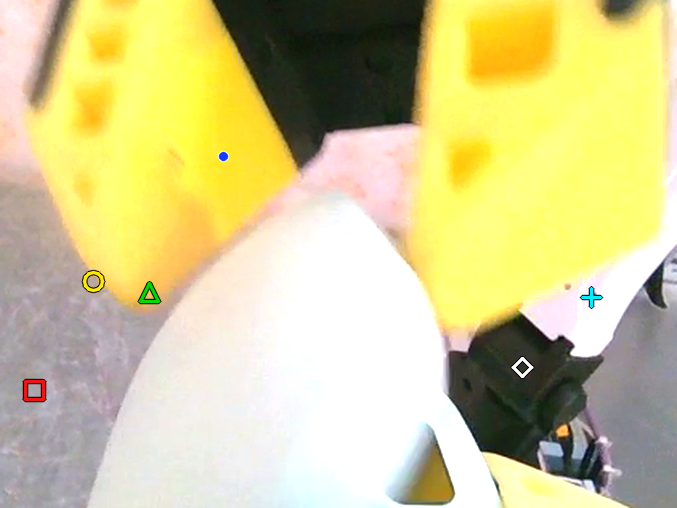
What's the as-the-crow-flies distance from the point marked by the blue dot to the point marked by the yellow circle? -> 545 mm
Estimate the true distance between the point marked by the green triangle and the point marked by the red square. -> 473 mm
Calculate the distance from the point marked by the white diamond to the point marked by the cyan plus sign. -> 71 mm
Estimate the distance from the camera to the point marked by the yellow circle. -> 616 mm
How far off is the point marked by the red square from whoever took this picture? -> 503 mm
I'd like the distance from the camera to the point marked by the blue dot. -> 119 mm
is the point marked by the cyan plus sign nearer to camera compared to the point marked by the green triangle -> no
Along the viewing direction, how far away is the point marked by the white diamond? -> 460 mm
